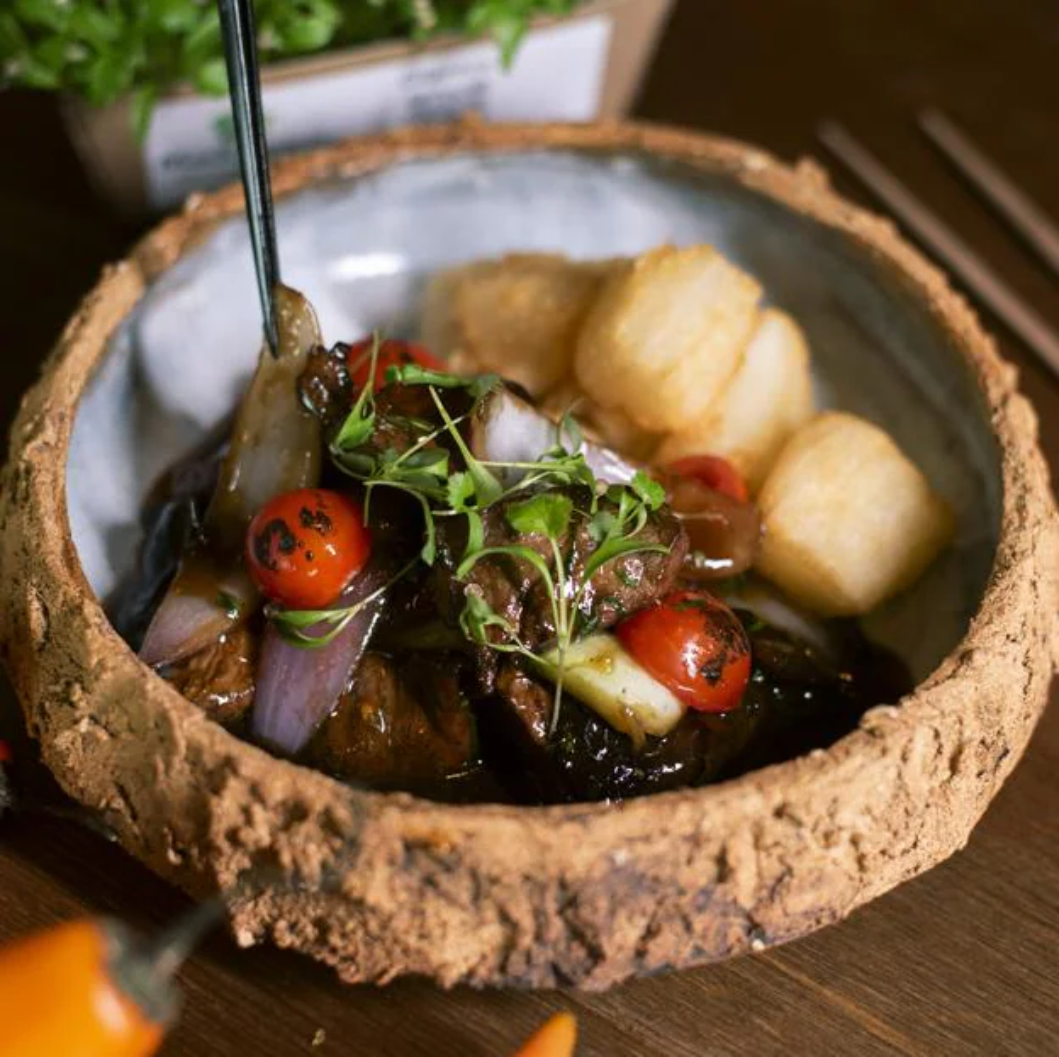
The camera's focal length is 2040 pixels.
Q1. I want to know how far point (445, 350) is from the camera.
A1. 48.3 cm

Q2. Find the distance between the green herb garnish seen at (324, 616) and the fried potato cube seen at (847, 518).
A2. 11.8 cm

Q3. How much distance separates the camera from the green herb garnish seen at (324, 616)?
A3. 38.1 cm

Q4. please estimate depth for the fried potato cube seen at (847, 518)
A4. 43.1 cm

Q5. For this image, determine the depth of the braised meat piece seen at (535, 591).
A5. 37.7 cm

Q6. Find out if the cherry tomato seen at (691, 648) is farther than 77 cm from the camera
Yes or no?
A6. no

